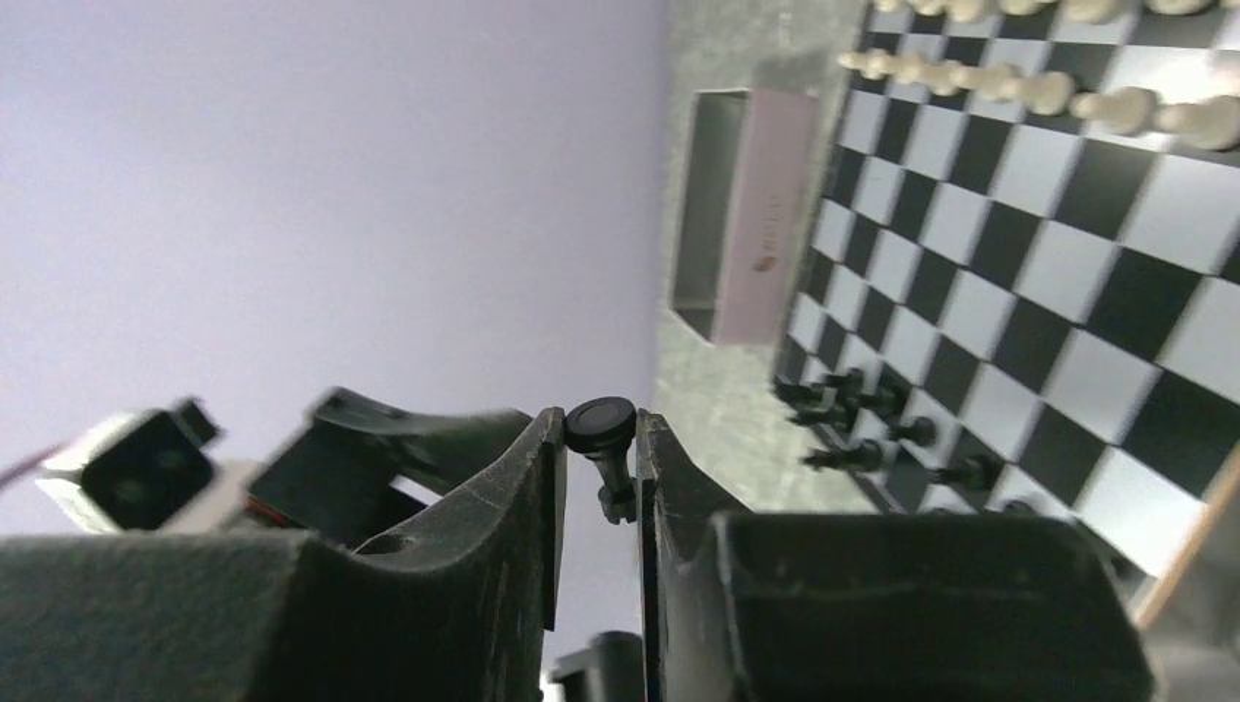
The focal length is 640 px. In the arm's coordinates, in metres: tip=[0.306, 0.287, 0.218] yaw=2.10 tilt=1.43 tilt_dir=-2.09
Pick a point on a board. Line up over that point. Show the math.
Board: at (1018, 284)
Where the gripper would land: (607, 427)
Error right in the image ≈ -0.057 m, ignoring height (the point only appears right of the landing spot because of the viewpoint)
Error up in the image ≈ 0.062 m
Image right, in the arm's axes = (cos(yaw), sin(yaw)) = (cos(2.10), sin(2.10)) = (-0.505, 0.863)
Image up, in the arm's axes = (-sin(yaw), cos(yaw)) = (-0.863, -0.505)
Move = error right × image right + error up × image up = -0.057 × (-0.505, 0.863) + 0.062 × (-0.863, -0.505) = (-0.025, -0.081) m
Target = tip + move = (0.306, 0.287) + (-0.025, -0.081) = (0.281, 0.206) m
Distance to move = √((-0.025)² + (-0.081)²) = 0.085 m
Already lined up (within 0.02 m)? 0.085 ≥ 0.02, so no
